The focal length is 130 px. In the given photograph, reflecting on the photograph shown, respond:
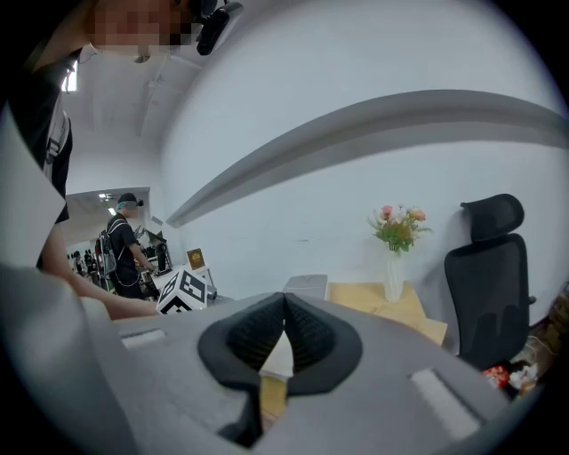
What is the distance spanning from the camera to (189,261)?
4.573 ft

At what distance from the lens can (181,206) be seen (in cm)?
134.5

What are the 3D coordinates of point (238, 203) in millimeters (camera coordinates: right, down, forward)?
(-352, -182, 997)

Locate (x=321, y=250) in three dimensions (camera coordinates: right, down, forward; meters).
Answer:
(0.204, 0.130, 0.713)

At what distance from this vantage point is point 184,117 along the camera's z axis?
3.829 ft

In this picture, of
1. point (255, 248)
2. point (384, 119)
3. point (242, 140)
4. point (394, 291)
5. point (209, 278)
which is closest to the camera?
point (394, 291)

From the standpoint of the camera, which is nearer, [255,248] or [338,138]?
[338,138]

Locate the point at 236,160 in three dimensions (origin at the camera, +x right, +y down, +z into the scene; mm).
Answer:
(-289, -399, 731)

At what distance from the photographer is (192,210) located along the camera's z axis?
1.49 meters

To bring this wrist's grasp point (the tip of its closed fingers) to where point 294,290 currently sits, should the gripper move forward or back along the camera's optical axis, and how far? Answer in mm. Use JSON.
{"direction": "forward", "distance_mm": 464}

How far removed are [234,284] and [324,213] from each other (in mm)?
1096

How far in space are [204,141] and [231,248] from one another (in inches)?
37.59

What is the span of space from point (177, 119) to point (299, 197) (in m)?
2.23

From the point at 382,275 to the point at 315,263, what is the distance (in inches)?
14.46

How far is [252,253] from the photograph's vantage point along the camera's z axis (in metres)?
1.00

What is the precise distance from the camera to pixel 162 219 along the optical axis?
1903 mm

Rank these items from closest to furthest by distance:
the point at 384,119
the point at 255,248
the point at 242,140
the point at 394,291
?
the point at 394,291 → the point at 384,119 → the point at 242,140 → the point at 255,248

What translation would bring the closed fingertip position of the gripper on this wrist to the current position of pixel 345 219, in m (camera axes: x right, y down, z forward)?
(0.310, -0.090, 0.520)

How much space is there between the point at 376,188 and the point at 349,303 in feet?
1.73

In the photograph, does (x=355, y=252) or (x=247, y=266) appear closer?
(x=355, y=252)

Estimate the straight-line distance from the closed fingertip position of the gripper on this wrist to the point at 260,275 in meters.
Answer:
0.96

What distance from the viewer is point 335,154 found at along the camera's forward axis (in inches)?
23.56

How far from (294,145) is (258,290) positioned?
1.07 m

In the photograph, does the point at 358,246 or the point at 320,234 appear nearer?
the point at 358,246

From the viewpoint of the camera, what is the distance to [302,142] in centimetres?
64.5

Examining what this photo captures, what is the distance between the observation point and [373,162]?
517 mm

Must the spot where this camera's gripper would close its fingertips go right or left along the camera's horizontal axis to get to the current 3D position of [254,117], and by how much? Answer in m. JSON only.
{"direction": "left", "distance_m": 0.159}
